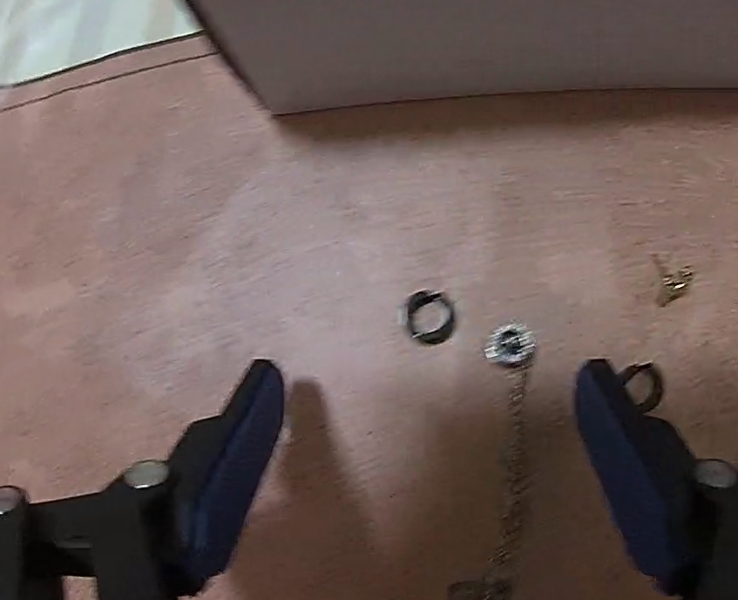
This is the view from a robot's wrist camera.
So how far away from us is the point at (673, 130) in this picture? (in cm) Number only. 13.4
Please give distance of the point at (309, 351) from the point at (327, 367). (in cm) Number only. 0.6
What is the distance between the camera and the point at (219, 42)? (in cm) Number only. 11.6
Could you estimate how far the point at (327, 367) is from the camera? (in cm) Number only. 14.0
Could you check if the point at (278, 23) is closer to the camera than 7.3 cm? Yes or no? no
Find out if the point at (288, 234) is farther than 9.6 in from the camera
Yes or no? no
